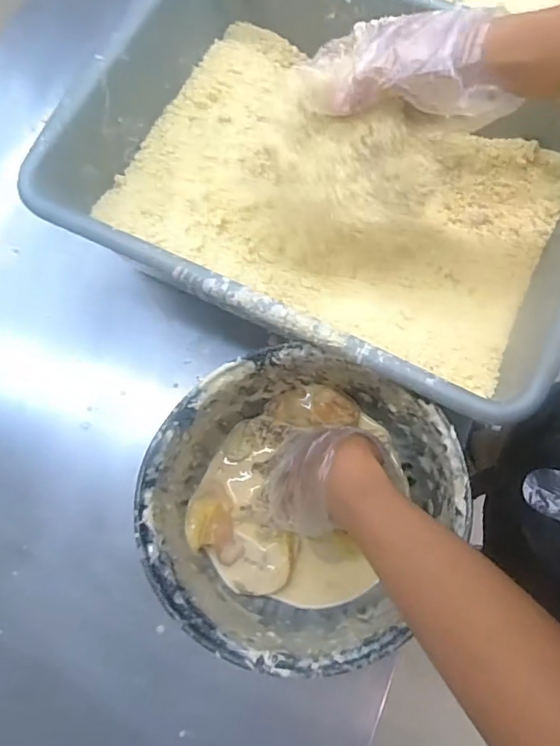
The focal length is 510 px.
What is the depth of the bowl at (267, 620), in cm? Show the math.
Edges: (134, 508), (472, 508)
True span ≈ 28.2 cm
Span in pixels = 472 - 134 = 338 px
Depth = focal length * true span / span in pixels = 510 * 28.2 / 338 = 42.6 cm
